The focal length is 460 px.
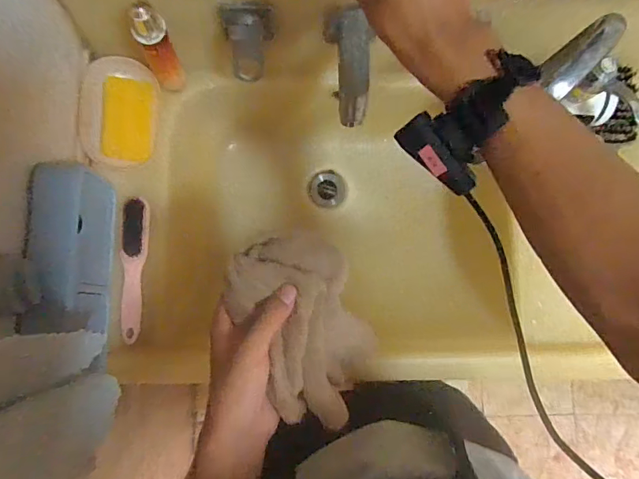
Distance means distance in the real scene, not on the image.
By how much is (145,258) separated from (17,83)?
0.255 m

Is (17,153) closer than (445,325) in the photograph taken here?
Yes

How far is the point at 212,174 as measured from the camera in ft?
2.288

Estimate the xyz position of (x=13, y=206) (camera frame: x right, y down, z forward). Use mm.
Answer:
(-286, -31, 416)

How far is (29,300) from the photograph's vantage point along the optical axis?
40.6cm

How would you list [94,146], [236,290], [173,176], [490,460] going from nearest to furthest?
1. [236,290]
2. [490,460]
3. [94,146]
4. [173,176]

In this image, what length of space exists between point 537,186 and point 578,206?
2.7 cm

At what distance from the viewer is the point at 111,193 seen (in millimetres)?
522

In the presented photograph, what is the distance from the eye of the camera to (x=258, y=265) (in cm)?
37.4

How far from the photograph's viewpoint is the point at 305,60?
62.2 cm

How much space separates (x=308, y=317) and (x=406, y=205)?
0.475 metres

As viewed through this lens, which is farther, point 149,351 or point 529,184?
point 149,351

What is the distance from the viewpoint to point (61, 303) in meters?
0.430

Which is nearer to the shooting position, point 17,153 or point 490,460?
point 17,153

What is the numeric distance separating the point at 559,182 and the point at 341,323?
0.196 metres

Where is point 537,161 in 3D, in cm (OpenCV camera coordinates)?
(13.6, -4.9, 29.7)

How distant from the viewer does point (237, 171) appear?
2.488 feet

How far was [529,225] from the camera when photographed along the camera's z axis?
0.321 m

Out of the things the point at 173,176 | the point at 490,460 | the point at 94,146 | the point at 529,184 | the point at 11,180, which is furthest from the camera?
the point at 173,176

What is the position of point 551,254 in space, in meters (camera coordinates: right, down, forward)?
(0.152, 0.010, 0.312)

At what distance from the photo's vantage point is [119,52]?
589 mm

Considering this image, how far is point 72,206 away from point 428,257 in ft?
1.874

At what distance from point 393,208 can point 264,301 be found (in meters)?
0.483
